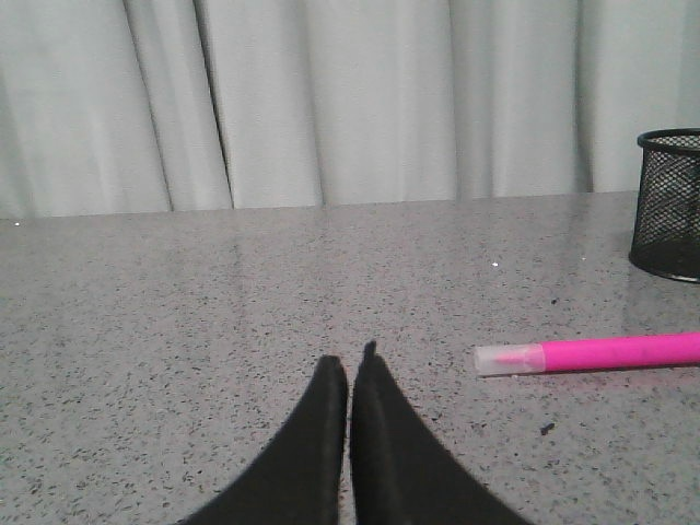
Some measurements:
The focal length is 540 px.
- In this picture, how far from the camera is the surface at (131, 445)? No need to be exact.
- Roughly 26cm.
- Tell me if the surface at (417, 46) is farther away than the surface at (525, 323). Write 1 for yes and 0 for no.
- 1
- Judging by depth only, is the surface at (541, 338) nearer to the viewer than the surface at (365, 162)? Write 1 for yes and 0 for no.
- 1
